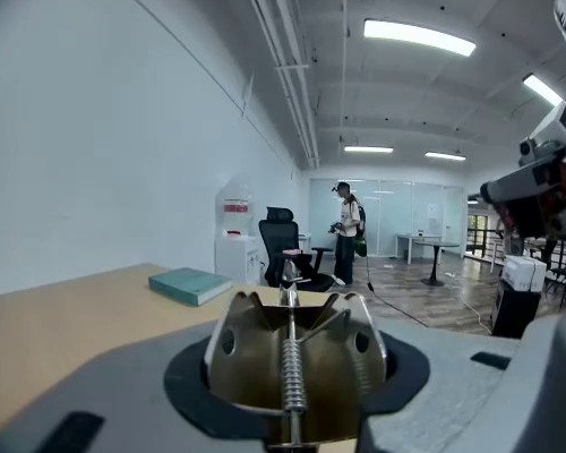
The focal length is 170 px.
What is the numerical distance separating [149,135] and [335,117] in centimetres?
459.1

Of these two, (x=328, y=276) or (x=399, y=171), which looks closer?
(x=328, y=276)

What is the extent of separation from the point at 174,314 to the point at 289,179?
368.6 cm

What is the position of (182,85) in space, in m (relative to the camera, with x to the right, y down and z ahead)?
(-0.680, -0.930, 0.866)

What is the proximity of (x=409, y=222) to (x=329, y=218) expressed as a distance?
2465 mm

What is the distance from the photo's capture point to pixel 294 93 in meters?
2.03

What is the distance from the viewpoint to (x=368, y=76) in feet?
7.84

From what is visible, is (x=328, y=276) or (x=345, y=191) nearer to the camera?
(x=328, y=276)

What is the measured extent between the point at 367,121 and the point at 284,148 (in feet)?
8.52

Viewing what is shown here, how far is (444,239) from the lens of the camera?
405.4cm

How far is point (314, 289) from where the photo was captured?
138.8 cm

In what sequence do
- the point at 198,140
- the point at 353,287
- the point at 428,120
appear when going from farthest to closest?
the point at 428,120
the point at 353,287
the point at 198,140

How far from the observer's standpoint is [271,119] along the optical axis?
8.216 ft

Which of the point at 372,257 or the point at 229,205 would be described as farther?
the point at 372,257

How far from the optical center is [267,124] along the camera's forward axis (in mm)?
2381

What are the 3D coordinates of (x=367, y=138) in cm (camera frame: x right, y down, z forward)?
(250.5, -266.5, 447.3)

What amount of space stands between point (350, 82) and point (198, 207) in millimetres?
3488

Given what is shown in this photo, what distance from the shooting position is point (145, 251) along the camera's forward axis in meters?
0.79

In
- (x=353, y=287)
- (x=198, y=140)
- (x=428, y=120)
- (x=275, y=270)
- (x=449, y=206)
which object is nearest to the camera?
(x=198, y=140)

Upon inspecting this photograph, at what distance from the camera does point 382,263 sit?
3932 mm

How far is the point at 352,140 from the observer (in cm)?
464.5

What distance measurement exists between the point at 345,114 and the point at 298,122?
204.1 cm

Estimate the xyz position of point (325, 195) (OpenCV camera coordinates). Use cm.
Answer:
(130.2, -96.7, 512.3)
